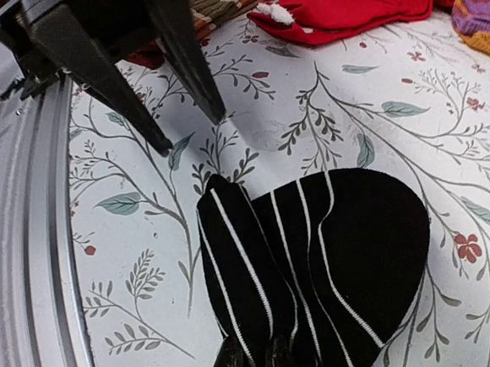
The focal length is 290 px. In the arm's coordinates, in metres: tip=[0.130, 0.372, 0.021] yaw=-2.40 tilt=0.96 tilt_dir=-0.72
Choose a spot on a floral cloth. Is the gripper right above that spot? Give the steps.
Floral cloth: pixel (397, 100)
Going straight down, the gripper lands at: (255, 347)
Error right in the image ≈ 0.090 m
Error up in the image ≈ 0.126 m
Image right, in the arm's axes = (cos(yaw), sin(yaw)) = (cos(-2.40), sin(-2.40)) = (-0.737, -0.675)
Image up, in the arm's axes = (-sin(yaw), cos(yaw)) = (0.675, -0.737)
Move = error right × image right + error up × image up = 0.090 × (-0.737, -0.675) + 0.126 × (0.675, -0.737) = (0.019, -0.154) m
Goal = tip + move = (0.130, 0.372) + (0.019, -0.154) = (0.149, 0.218) m
Length of the move = √(0.019² + (-0.154)²) = 0.155 m
Lined up (within 0.02 m)? 0.155 ≥ 0.02, so no
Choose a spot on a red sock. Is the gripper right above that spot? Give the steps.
Red sock: pixel (323, 21)
Going straight down, the gripper lands at: (255, 347)
Error right in the image ≈ 0.058 m
Error up in the image ≈ 0.201 m
Image right, in the arm's axes = (cos(yaw), sin(yaw)) = (cos(-2.40), sin(-2.40)) = (-0.737, -0.675)
Image up, in the arm's axes = (-sin(yaw), cos(yaw)) = (0.675, -0.737)
Move = error right × image right + error up × image up = 0.058 × (-0.737, -0.675) + 0.201 × (0.675, -0.737) = (0.093, -0.187) m
Goal = tip + move = (0.130, 0.372) + (0.093, -0.187) = (0.223, 0.185) m
Length of the move = √(0.093² + (-0.187)²) = 0.209 m
Lined up (within 0.02 m)? 0.209 ≥ 0.02, so no
